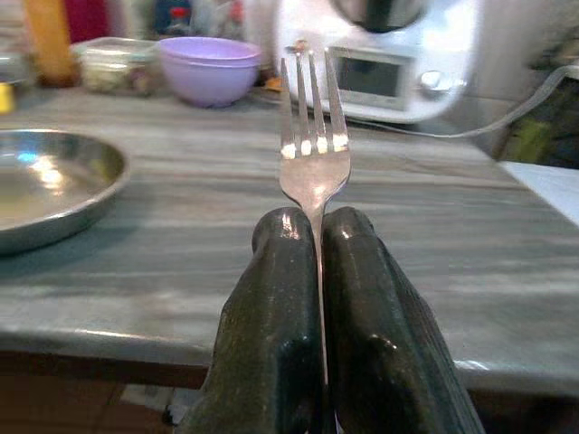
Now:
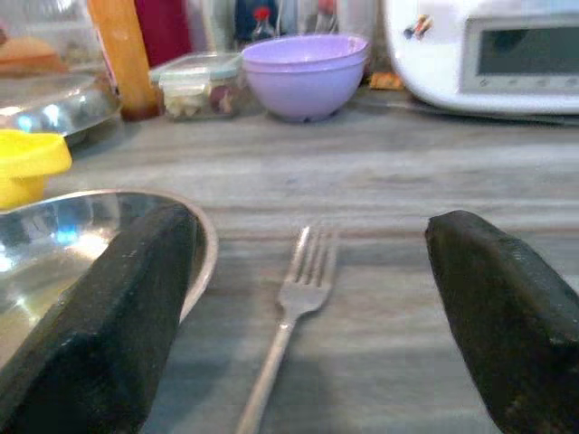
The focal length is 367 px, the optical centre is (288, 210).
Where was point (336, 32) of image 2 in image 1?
[238, 39]
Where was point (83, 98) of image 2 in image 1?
[6, 57]
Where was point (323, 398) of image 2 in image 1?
[190, 243]
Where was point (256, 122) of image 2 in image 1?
[167, 102]
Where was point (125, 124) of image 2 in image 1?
[40, 89]
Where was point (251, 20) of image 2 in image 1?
[168, 15]
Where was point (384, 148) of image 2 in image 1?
[262, 130]
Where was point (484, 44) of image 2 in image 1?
[340, 66]
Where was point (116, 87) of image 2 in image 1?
[32, 55]
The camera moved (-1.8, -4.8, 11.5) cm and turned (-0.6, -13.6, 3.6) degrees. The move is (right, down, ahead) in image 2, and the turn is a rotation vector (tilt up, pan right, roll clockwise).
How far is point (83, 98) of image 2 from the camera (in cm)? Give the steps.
Same point in image 1: (6, 57)
Lens distortion: small
Corrected for the turn = (6, 57) rotated by (0.6, 13.6, -3.6) degrees = (117, 87)
Parallax in x = 117 - 83 = 34 px
Pixels from centre = 117 - 288 = -171 px
Depth = (focal length · move right - pixels from centre · move ahead) / parallax = (367 · (-1.8) - (-171) · 11.5) / 34 = (-660.6 - (-1966.5)) / 34 = 1305.9 / 34 = 38.4 cm
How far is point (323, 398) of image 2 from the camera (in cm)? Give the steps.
Same point in image 1: (190, 243)
Lens distortion: small
Corrected for the turn = (190, 243) rotated by (0.6, 13.6, -3.6) degrees = (281, 241)
Parallax in y = 241 - 398 = -157 px
Pixels from centre = 241 - 210 = 31 px
Depth = (focal length · move down - pixels from centre · move ahead) / parallax = (367 · (-4.8) - 31 · 11.5) / (-157) = (-1761.6 - 356.5) / (-157) = -2118.1 / (-157) = 13.5 cm
